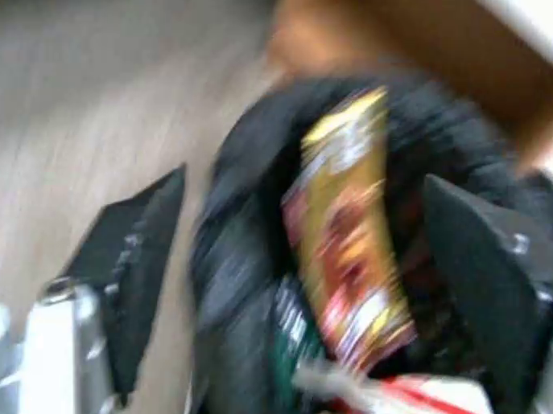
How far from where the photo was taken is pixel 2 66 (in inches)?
19.89

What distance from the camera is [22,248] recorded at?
0.427 metres

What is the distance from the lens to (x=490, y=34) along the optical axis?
0.708 m

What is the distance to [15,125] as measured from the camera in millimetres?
487

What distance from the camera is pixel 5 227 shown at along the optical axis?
433 mm

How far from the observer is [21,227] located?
0.439 meters

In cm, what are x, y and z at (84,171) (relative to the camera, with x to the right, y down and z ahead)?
(-24.3, -3.4, 49.4)

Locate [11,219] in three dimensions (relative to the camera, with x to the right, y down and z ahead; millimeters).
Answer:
(-298, 11, 439)

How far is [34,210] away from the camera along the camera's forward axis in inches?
17.82

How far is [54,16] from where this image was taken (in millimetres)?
561

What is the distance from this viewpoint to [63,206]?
1.527 feet
